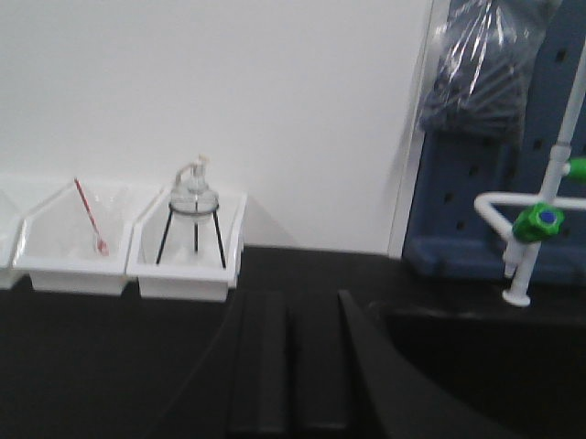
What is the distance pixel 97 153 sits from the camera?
0.829m

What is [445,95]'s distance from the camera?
0.730m

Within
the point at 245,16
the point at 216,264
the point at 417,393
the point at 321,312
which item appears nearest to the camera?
the point at 417,393

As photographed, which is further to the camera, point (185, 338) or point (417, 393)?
point (185, 338)

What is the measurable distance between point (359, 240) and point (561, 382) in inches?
16.16

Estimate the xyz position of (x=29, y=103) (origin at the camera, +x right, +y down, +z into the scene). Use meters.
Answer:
(-0.453, -0.178, 0.795)

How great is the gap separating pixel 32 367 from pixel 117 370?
9.9cm

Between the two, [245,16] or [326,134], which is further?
[326,134]

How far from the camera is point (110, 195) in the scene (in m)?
0.838

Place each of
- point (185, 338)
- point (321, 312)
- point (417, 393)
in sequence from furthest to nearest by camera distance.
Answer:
point (185, 338) → point (321, 312) → point (417, 393)

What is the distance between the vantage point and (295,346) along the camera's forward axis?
9.5cm

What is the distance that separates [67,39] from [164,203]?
312mm

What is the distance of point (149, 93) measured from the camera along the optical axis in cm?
79.4

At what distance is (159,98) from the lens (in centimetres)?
79.7

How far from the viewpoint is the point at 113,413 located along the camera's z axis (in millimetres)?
494

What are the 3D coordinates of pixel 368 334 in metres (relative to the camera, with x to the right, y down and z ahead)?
(0.016, 0.027, 0.096)

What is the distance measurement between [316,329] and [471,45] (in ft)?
2.451

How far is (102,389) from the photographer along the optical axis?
52.4 cm

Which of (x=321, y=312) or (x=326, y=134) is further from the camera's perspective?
(x=326, y=134)

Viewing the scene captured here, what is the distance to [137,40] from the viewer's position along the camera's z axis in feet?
2.508

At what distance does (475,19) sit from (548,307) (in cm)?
48.8

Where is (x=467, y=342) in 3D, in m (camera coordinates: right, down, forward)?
(0.280, 0.218, 0.735)

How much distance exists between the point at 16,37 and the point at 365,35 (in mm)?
579
